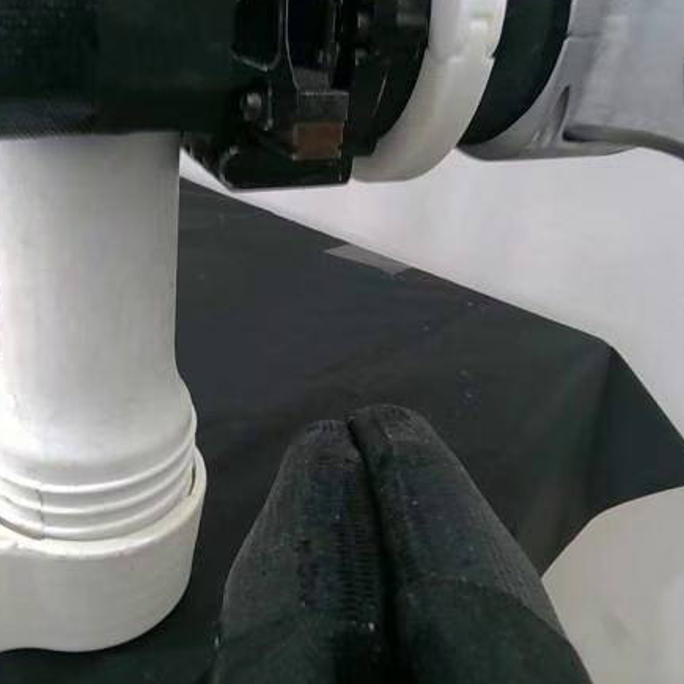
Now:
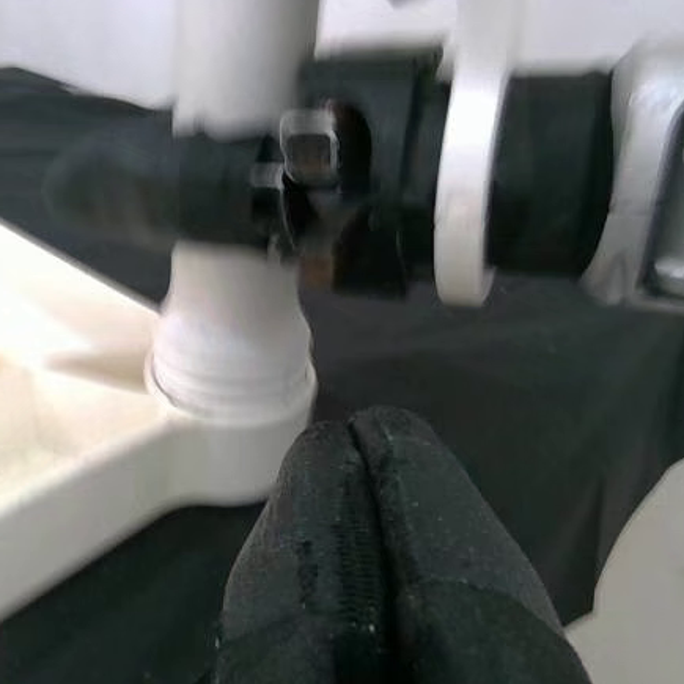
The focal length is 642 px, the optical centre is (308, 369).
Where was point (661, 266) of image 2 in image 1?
moved
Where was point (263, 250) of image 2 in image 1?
moved
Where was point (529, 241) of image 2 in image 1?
moved
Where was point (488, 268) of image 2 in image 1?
moved
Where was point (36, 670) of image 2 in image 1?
out of view
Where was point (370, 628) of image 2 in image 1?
on the gripper
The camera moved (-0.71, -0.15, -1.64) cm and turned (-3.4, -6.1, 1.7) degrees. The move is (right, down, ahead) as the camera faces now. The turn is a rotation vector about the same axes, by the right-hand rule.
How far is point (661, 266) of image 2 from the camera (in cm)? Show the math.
Match in image 1: it moved, so can't triangulate
Estimated depth ~ 13.6 cm
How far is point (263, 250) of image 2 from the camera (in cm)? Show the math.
Match in image 1: it moved, so can't triangulate
Estimated depth ~ 16.6 cm
